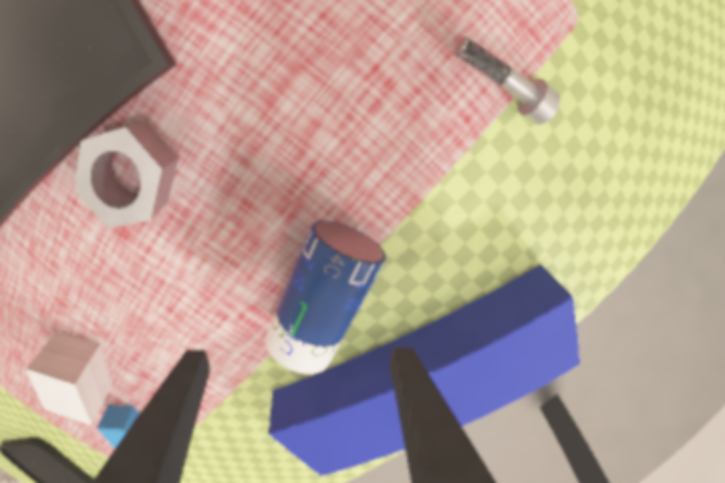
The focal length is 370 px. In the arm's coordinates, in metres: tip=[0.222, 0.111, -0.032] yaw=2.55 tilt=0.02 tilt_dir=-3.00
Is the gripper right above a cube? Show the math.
Cube: pixel (115, 421)
Spot straight below the gripper: (300, 309)
Offset right in the picture: about -0.132 m
Offset up in the picture: about -0.106 m
Picture right, in the arm's axes = (cos(yaw), sin(yaw)) = (cos(2.55), sin(2.55)) = (-0.830, 0.558)
Picture up, in the arm's axes = (-sin(yaw), cos(yaw)) = (-0.558, -0.830)
Move = offset right * picture right + offset up * picture up = -0.132 * (-0.830, 0.558) + (-0.106) * (-0.558, -0.830) = (0.169, 0.014) m
Target = tip + move = (0.222, 0.111) + (0.169, 0.014) = (0.391, 0.125) m
Distance to move = sqrt(0.169^2 + 0.014^2) = 0.170 m
Lined up (within 0.02 m)? 0.170 >= 0.02, so no
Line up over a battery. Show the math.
Battery: pixel (323, 294)
Spot straight below the gripper: (300, 309)
Offset right in the picture: about 0.009 m
Offset up in the picture: about 0.008 m
Picture right, in the arm's axes = (cos(yaw), sin(yaw)) = (cos(2.55), sin(2.55)) = (-0.830, 0.558)
Picture up, in the arm's axes = (-sin(yaw), cos(yaw)) = (-0.558, -0.830)
Move = offset right * picture right + offset up * picture up = 0.009 * (-0.830, 0.558) + 0.008 * (-0.558, -0.830) = (-0.012, -0.002) m
Target = tip + move = (0.222, 0.111) + (-0.012, -0.002) = (0.210, 0.109) m
Distance to move = sqrt((-0.012)^2 + (-0.002)^2) = 0.012 m
Lined up before the move (within 0.02 m)? 0.012 < 0.02, so yes
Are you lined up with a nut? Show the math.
Nut: pixel (107, 186)
Spot straight below the gripper: (300, 309)
Offset right in the picture: about -0.084 m
Offset up in the picture: about 0.050 m
Picture right, in the arm's axes = (cos(yaw), sin(yaw)) = (cos(2.55), sin(2.55)) = (-0.830, 0.558)
Picture up, in the arm's axes = (-sin(yaw), cos(yaw)) = (-0.558, -0.830)
Move = offset right * picture right + offset up * picture up = -0.084 * (-0.830, 0.558) + 0.050 * (-0.558, -0.830) = (0.042, -0.088) m
Target = tip + move = (0.222, 0.111) + (0.042, -0.088) = (0.264, 0.023) m
Distance to move = sqrt(0.042^2 + (-0.088)^2) = 0.098 m
Lined up (within 0.02 m)? 0.098 >= 0.02, so no
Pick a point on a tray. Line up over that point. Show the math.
Tray: pixel (47, 467)
Spot straight below the gripper: (300, 309)
Offset right in the picture: about -0.300 m
Offset up in the picture: about -0.250 m
Picture right, in the arm's axes = (cos(yaw), sin(yaw)) = (cos(2.55), sin(2.55)) = (-0.830, 0.558)
Picture up, in the arm's axes = (-sin(yaw), cos(yaw)) = (-0.558, -0.830)
Move = offset right * picture right + offset up * picture up = -0.300 * (-0.830, 0.558) + (-0.250) * (-0.558, -0.830) = (0.388, 0.040) m
Target = tip + move = (0.222, 0.111) + (0.388, 0.040) = (0.610, 0.151) m
Distance to move = sqrt(0.388^2 + 0.040^2) = 0.390 m
Lined up before the move (within 0.02 m)? 0.390 >= 0.02, so no
